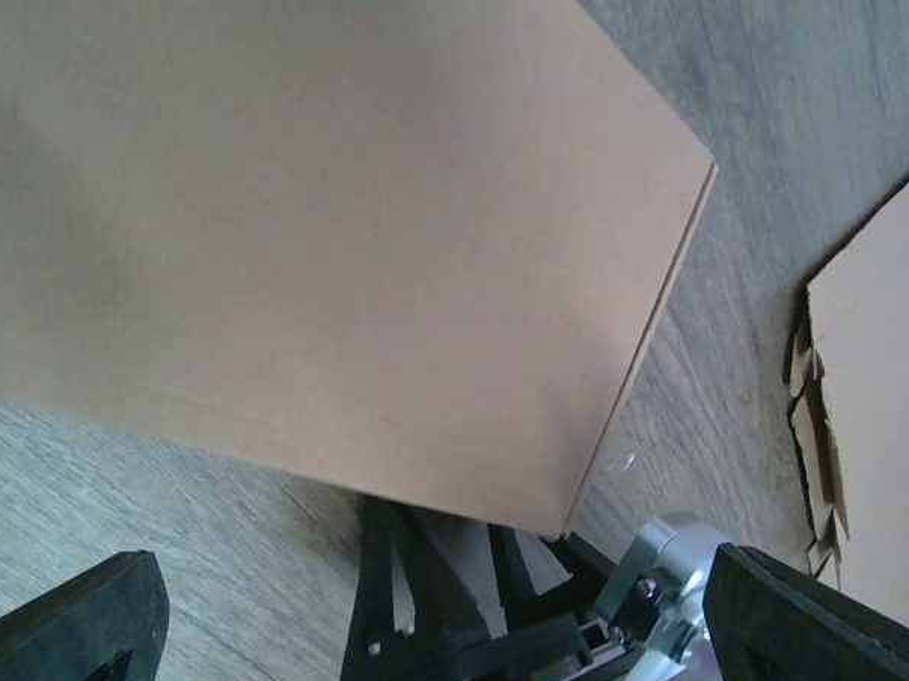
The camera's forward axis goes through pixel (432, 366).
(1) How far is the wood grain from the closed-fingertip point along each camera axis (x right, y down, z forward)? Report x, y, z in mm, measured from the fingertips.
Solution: [242, -213, 293]
